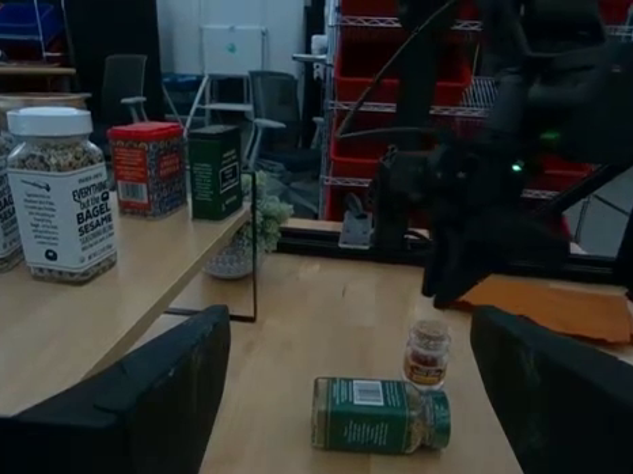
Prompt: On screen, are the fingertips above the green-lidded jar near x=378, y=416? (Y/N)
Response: Y.

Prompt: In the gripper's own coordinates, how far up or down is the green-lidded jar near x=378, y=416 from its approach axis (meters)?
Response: Move the gripper 0.178 meters down.

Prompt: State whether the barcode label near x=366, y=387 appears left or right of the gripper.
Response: Right.

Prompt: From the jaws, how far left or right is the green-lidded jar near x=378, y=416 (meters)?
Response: Around 0.039 meters right.

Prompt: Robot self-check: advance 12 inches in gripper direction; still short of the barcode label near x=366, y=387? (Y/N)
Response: N

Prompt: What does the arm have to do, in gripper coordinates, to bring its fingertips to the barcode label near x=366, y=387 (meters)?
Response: Move the gripper 0.032 meters right, 0.172 meters down and 0.200 meters forward.

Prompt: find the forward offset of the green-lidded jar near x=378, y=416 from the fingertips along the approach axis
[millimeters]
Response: Approx. 173 millimeters.

